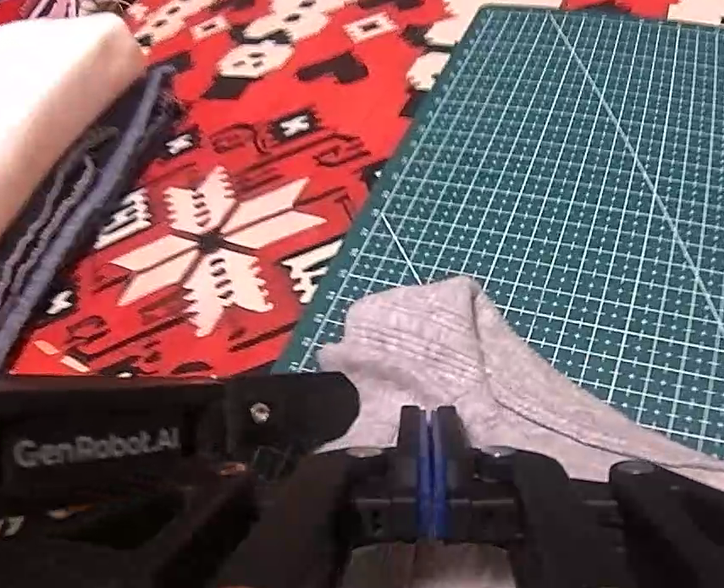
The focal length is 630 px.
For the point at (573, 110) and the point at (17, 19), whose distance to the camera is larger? point at (17, 19)
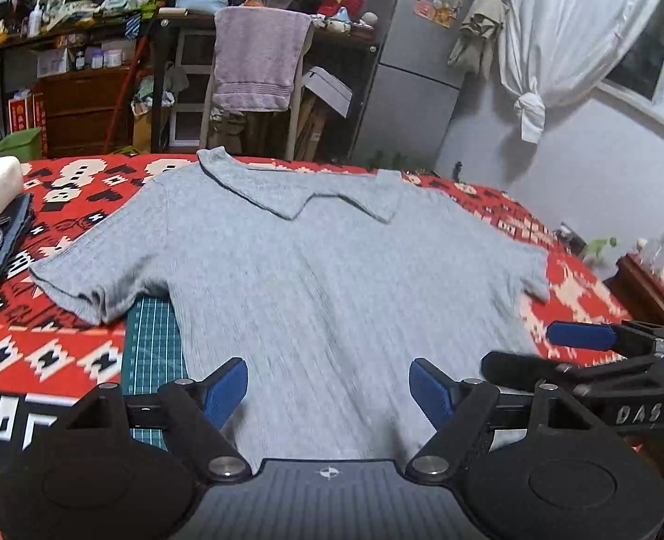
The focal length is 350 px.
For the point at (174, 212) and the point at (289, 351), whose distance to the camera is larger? point at (174, 212)
